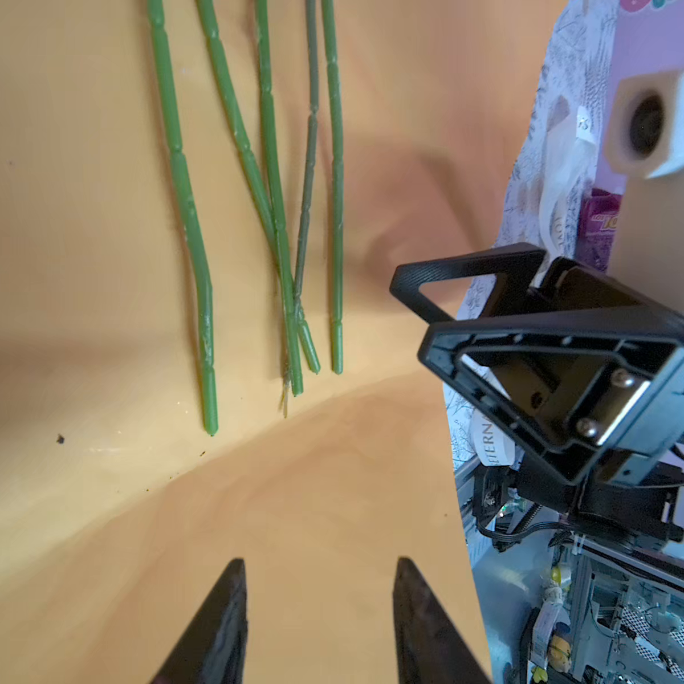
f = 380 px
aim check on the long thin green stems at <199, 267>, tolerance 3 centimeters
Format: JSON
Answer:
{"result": false}
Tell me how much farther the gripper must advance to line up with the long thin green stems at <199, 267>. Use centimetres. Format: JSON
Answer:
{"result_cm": 8.7}
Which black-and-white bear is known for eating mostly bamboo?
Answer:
The giant panda
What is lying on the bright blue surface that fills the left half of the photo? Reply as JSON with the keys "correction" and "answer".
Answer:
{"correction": "The surface is tan or orange-beige, not bright blue.", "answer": "Several long, thin green stems"}
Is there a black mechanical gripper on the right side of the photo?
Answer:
Yes, a black mechanical gripper reaches in from the right side.
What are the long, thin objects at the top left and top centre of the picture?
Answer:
They are thin, jointed stems that look like plant stalks.
